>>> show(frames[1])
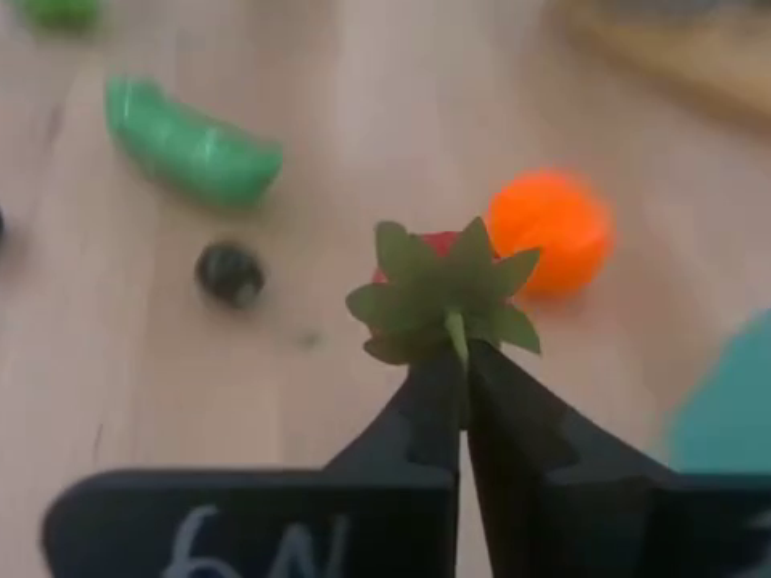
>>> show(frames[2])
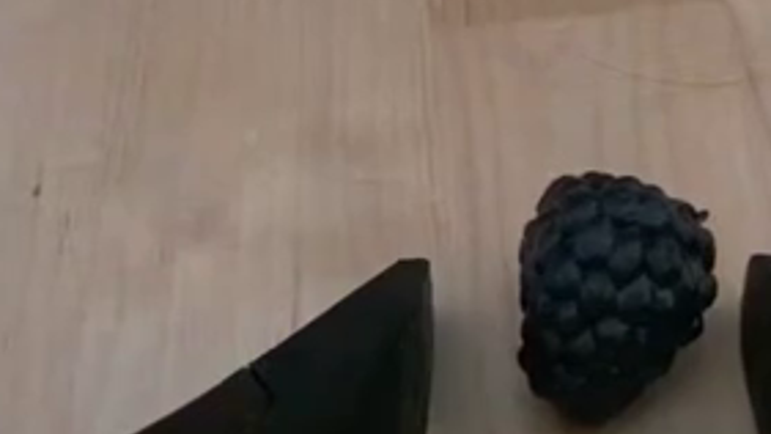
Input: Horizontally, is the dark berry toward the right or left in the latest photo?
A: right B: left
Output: A
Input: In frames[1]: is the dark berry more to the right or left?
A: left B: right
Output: A
